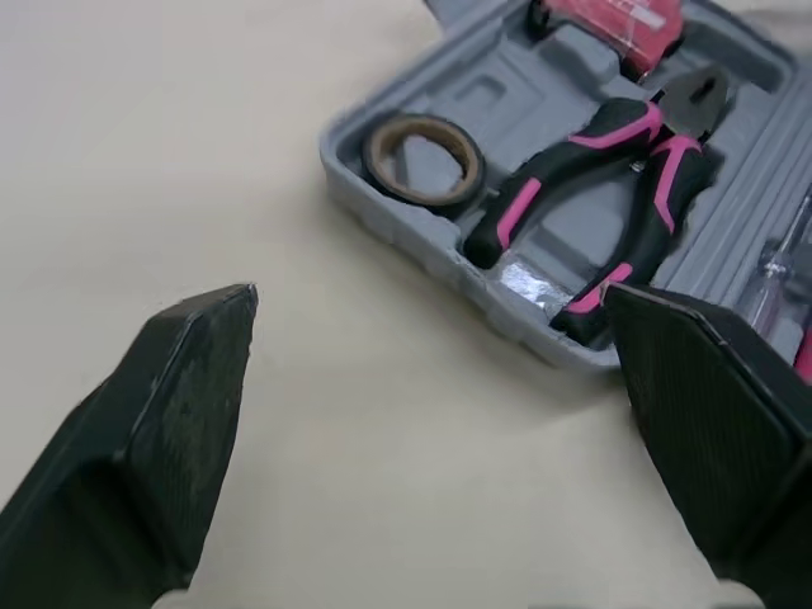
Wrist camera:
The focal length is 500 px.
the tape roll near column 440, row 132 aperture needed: 4.4 cm
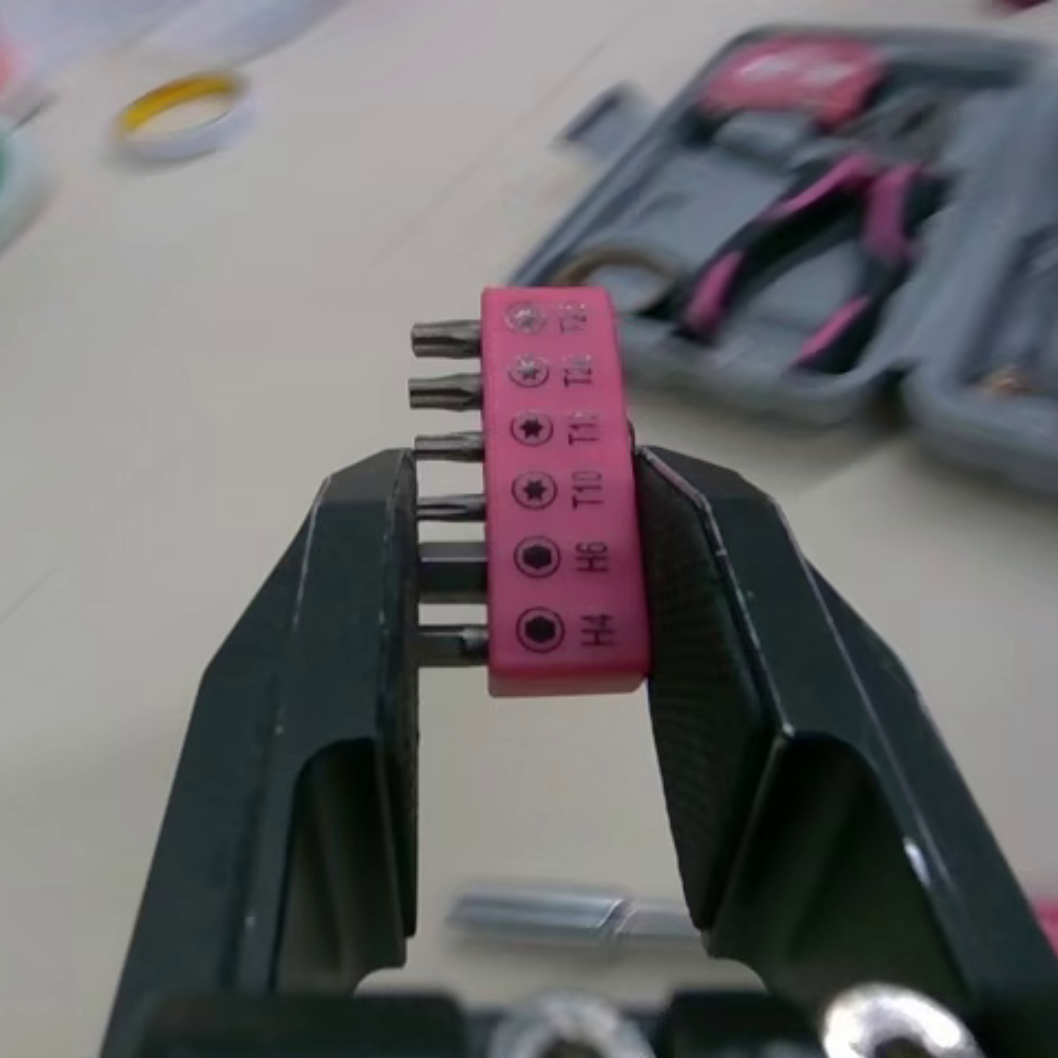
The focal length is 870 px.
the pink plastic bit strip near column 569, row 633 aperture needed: 1.5 cm
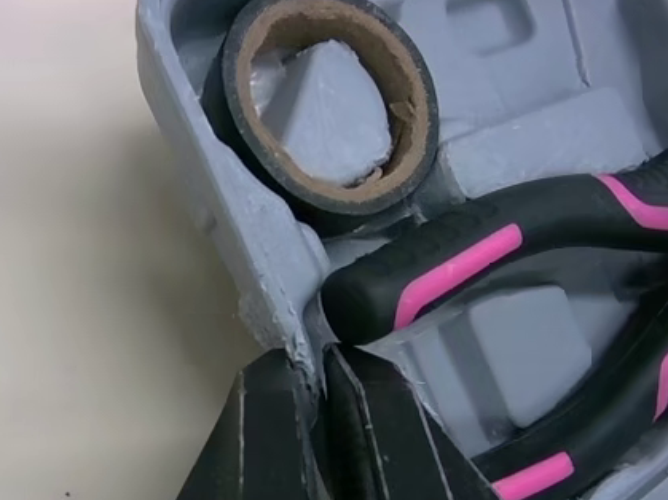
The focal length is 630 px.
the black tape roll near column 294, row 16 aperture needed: 4.1 cm
